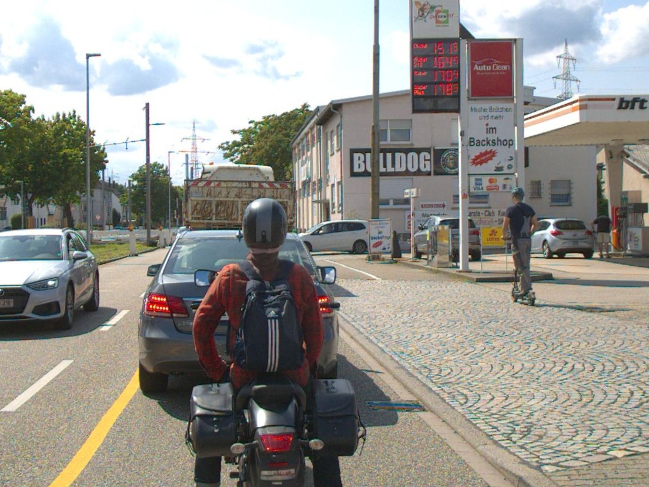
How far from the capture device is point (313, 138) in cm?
6525

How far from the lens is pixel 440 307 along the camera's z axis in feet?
55.3

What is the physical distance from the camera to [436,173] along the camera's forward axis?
50.3 metres

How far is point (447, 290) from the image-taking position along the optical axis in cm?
2105

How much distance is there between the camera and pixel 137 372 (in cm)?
1009

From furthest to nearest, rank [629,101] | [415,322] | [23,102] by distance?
[23,102]
[629,101]
[415,322]

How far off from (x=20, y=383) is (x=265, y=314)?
5.49 meters

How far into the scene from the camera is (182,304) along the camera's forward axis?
26.2 ft

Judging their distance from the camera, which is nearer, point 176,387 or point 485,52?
point 176,387

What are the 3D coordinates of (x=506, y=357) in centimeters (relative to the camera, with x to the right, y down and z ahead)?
(203, 121, 1081)

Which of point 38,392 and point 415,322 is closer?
point 38,392

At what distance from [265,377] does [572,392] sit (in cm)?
464

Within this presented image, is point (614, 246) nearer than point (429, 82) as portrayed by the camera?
No

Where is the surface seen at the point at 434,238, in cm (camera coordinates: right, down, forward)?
(396, -18, 3476)

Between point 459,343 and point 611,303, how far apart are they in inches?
232

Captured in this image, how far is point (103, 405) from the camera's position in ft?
26.8

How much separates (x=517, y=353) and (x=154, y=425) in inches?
199

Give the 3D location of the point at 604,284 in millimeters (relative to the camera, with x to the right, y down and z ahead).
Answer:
(6454, 890, 22473)

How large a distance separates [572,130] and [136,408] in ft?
88.7

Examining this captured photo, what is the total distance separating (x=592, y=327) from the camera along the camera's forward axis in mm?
13253

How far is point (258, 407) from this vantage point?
4.80 m

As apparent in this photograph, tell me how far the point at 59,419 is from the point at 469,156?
19.7 meters

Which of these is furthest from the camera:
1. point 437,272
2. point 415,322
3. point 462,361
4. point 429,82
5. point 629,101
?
point 629,101
